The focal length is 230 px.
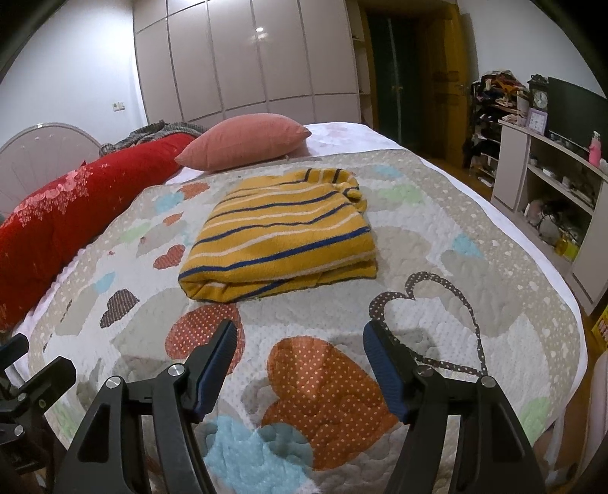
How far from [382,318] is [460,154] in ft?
8.910

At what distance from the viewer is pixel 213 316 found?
0.223 m

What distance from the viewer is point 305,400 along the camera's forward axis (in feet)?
0.500

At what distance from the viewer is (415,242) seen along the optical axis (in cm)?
27.5

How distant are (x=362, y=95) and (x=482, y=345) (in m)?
2.897

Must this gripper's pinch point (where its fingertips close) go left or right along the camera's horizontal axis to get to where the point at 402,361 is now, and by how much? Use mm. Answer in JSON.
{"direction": "right", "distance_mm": 39}

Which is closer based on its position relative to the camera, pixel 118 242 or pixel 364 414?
pixel 364 414

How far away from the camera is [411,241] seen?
0.277 metres

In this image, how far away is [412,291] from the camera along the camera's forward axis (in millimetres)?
215

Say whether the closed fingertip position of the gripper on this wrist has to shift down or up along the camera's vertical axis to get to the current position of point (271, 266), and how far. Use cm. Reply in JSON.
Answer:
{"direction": "up", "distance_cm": 3.3}

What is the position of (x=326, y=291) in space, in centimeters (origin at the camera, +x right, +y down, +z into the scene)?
(2.7, 3.0, 23.5)

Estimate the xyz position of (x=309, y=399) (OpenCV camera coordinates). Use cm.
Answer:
(0.7, 10.2, 15.3)

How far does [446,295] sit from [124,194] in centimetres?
81.0

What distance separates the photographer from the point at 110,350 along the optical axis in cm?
19.1

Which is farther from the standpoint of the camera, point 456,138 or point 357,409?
point 456,138

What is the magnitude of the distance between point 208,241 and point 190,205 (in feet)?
1.075

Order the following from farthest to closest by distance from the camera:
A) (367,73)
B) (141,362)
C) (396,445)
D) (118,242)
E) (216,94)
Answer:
(367,73)
(216,94)
(118,242)
(141,362)
(396,445)

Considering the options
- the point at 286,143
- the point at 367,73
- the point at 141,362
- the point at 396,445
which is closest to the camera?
the point at 396,445

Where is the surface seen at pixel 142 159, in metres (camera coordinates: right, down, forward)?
(-0.569, -0.373, 0.645)

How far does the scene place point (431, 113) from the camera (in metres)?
2.178

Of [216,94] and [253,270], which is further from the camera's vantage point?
[216,94]

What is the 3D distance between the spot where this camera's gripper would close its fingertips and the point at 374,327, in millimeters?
43

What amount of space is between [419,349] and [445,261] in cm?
12.5

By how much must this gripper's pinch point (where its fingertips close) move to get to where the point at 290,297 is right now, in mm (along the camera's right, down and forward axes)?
(-10, 0, 105)

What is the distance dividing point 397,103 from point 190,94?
2.553 metres

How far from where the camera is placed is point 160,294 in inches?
10.35

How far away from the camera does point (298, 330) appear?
0.665 feet
